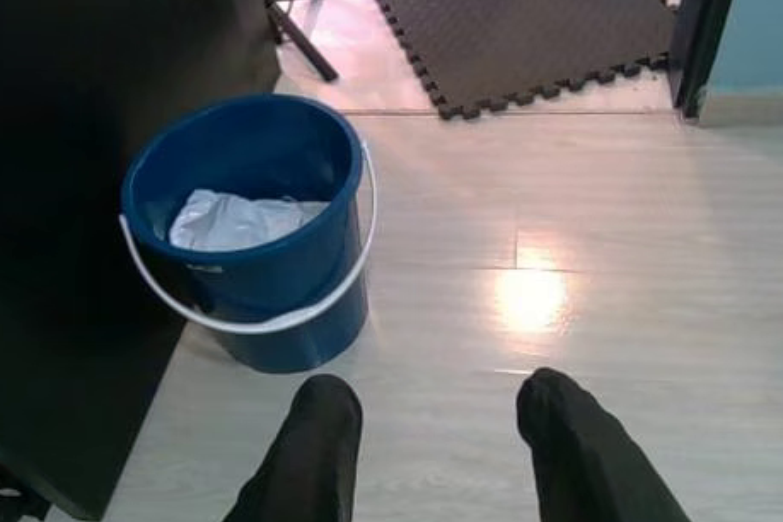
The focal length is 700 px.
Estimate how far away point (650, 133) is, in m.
1.106
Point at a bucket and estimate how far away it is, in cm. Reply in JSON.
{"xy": [280, 304], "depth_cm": 78.5}
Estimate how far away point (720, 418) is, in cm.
81.1
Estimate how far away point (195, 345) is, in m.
0.953
